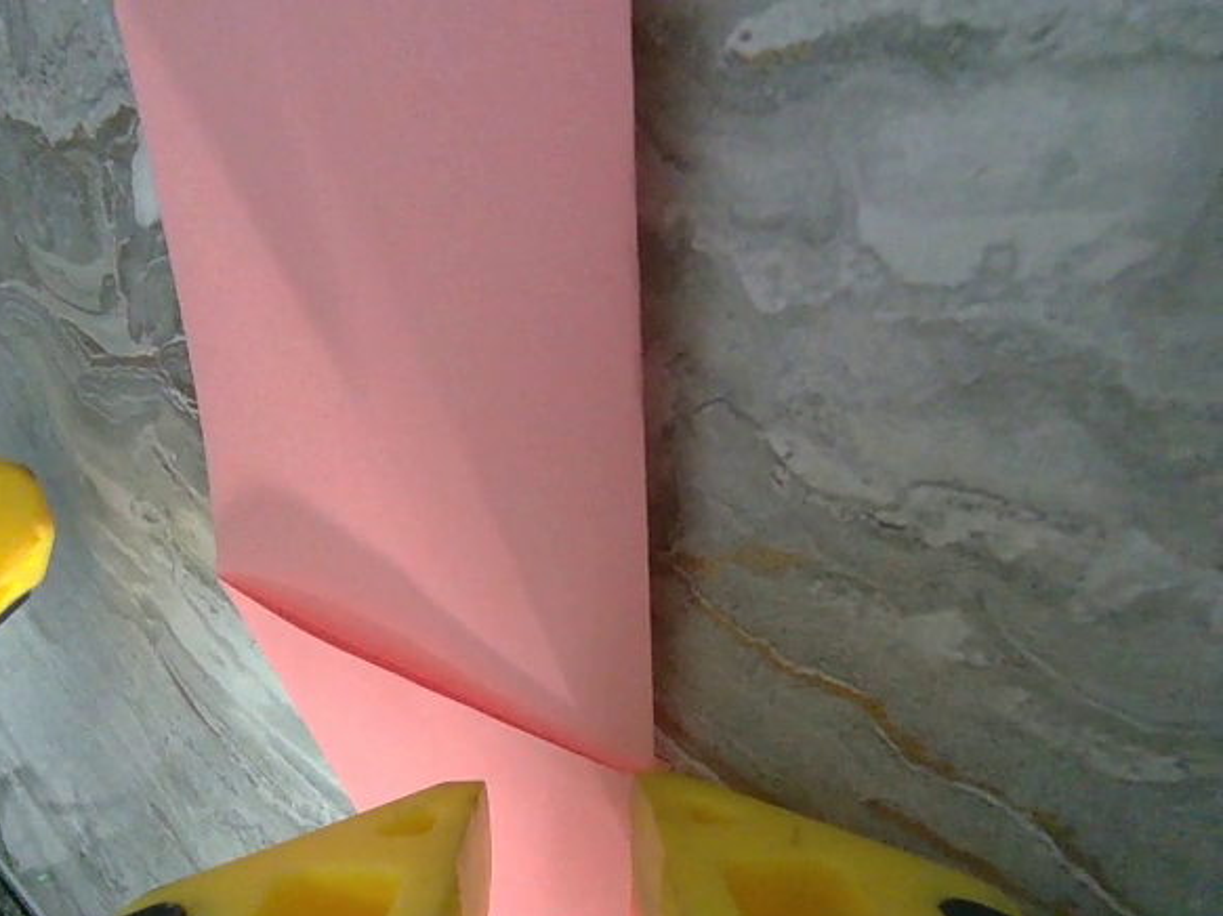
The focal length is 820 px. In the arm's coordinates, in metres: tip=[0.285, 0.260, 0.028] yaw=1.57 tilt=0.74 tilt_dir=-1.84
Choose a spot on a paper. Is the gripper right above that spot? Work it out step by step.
Paper: pixel (425, 379)
Where the gripper would land: (619, 774)
Gap right in the picture ≈ -0.030 m
Gap up in the picture ≈ 0.047 m
Picture right, in the arm's axes = (cos(yaw), sin(yaw)) = (cos(1.57), sin(1.57)) = (0.001, 1.000)
Picture up, in the arm's axes = (-sin(yaw), cos(yaw)) = (-1.000, 0.001)
Move = gap right · picture right + gap up · picture up = -0.030 · (0.001, 1.000) + 0.047 · (-1.000, 0.001) = (-0.047, -0.030) m
Target = tip + move = (0.285, 0.260) + (-0.047, -0.030) = (0.238, 0.230) m
Distance to move = √((-0.047)² + (-0.030)²) = 0.056 m
Lined up (within 0.02 m)? 0.056 ≥ 0.02, so no
